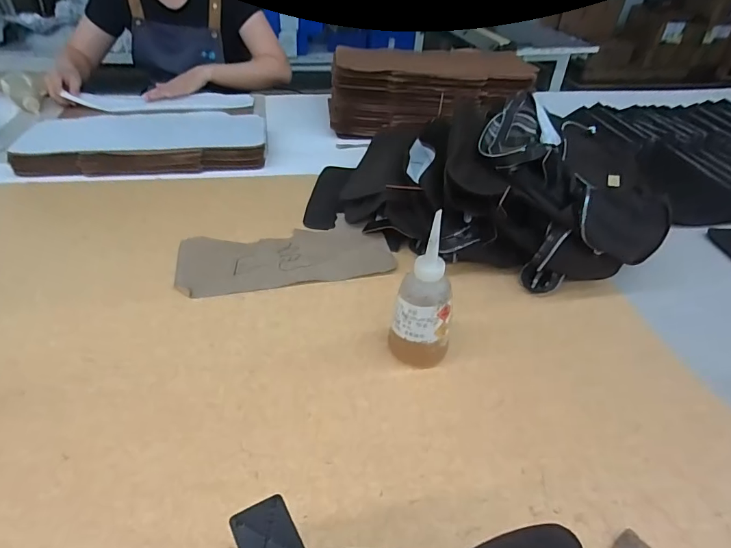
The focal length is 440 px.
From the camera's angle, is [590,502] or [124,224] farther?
[124,224]

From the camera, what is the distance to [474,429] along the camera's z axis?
42.4 centimetres

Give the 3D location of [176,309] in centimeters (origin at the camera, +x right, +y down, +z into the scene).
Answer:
(-23.0, 4.4, 53.4)

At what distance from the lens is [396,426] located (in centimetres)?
42.1

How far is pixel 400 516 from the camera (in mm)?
353

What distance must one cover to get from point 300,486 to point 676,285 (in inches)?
23.53

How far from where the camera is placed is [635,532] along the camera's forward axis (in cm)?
34.9

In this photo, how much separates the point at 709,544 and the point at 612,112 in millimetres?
974

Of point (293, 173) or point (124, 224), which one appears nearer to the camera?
point (124, 224)

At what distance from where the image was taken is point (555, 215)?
0.537m

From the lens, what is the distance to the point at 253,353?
1.597ft

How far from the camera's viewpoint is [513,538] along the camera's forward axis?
260mm

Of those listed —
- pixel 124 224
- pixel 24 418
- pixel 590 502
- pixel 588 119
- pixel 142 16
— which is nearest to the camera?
pixel 590 502

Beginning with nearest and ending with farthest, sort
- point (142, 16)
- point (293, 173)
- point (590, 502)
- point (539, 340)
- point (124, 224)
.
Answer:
point (590, 502)
point (539, 340)
point (124, 224)
point (293, 173)
point (142, 16)

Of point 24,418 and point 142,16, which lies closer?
point 24,418

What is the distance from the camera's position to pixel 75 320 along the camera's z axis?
0.514 meters

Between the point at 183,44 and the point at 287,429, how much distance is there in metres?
1.229

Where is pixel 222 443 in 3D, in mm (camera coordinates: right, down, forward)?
(-131, 155, 402)

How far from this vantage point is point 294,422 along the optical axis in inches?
16.61

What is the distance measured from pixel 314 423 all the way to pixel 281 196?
0.455 metres

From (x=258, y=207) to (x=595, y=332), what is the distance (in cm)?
53.7

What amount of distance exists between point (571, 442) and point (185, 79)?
1152 millimetres

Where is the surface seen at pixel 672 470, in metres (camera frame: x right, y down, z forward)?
(0.276, 0.177, 0.394)
